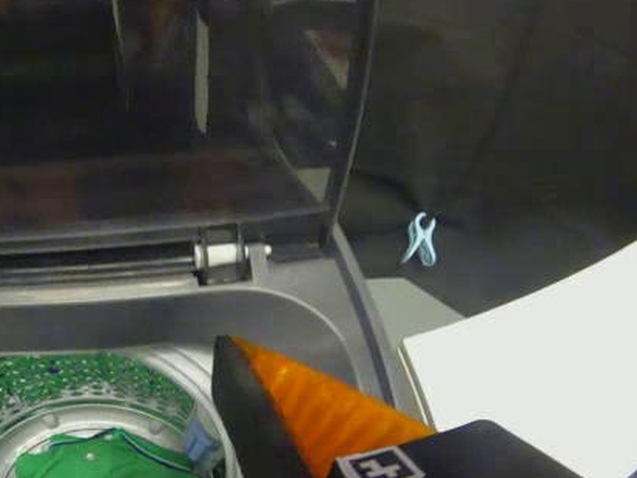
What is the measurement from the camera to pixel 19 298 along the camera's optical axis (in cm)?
25.4

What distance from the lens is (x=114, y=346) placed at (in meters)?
0.30

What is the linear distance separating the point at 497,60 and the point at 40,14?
3.076 ft

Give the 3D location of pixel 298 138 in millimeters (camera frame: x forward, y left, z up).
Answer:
(278, 10, 64)

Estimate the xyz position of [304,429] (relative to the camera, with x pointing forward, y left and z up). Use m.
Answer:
(0.114, -0.002, -0.053)

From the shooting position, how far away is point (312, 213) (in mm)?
316

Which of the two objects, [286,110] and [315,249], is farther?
[315,249]

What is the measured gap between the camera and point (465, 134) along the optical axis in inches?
40.21

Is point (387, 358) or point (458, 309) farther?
point (458, 309)

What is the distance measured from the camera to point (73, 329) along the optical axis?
0.28 m

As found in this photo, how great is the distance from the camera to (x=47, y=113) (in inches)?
7.89

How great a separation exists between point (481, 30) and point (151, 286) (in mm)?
841

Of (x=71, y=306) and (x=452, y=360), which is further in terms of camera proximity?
(x=452, y=360)

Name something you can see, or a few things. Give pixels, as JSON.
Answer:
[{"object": "white sheet", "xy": [577, 361]}]

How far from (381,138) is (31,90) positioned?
829 millimetres

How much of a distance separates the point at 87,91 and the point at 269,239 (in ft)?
0.52

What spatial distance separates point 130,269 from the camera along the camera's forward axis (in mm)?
287

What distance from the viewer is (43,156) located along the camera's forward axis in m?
0.22
